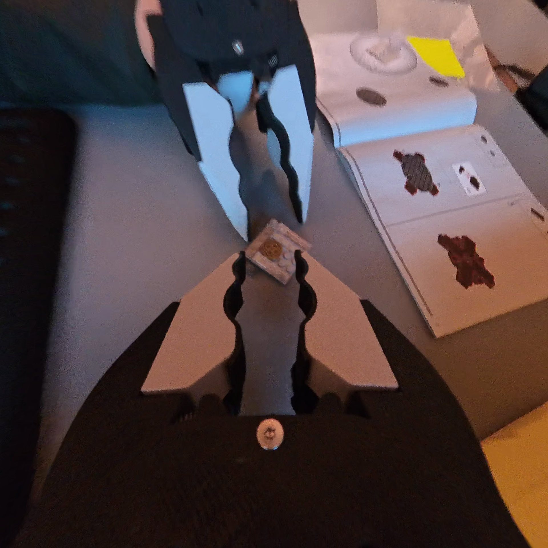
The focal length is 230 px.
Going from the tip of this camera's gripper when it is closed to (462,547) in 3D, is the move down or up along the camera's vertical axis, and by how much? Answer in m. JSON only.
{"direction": "down", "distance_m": 0.057}

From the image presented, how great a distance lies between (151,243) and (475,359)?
26.1cm

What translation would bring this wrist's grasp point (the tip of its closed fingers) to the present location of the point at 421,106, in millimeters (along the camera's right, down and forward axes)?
(161, -167, 95)

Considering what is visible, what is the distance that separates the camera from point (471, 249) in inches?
7.95

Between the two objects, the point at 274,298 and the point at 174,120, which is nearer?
the point at 174,120

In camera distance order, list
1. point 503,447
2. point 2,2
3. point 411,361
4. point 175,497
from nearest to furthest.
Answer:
1. point 175,497
2. point 411,361
3. point 503,447
4. point 2,2

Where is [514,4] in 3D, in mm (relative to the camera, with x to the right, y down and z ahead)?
(398, -446, 381)

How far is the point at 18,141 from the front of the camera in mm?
182

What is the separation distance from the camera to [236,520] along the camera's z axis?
39 mm

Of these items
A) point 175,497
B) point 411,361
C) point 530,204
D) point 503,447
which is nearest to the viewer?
point 175,497

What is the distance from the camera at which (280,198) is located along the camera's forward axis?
0.21m

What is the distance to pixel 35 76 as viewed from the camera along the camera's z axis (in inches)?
7.96

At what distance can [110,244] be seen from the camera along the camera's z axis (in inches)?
7.03

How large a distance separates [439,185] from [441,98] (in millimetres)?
114

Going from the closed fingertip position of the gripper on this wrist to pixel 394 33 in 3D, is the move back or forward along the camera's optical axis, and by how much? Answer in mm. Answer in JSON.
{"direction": "forward", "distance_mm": 168}

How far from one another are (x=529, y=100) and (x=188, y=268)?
45.9 cm

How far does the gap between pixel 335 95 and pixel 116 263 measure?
0.28m

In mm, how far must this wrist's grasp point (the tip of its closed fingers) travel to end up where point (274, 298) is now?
38

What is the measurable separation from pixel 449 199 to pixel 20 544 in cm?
30.2

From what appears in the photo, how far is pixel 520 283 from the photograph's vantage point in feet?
0.64

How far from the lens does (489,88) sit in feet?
0.95

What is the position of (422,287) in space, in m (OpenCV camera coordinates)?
(0.120, 0.011, 0.186)

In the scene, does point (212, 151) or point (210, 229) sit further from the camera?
point (210, 229)

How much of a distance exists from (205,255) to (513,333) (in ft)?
0.81

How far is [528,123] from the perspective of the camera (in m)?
0.27

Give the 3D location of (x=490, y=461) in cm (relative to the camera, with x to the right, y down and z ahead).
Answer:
(11.9, 10.3, 12.7)

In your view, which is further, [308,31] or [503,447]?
[308,31]
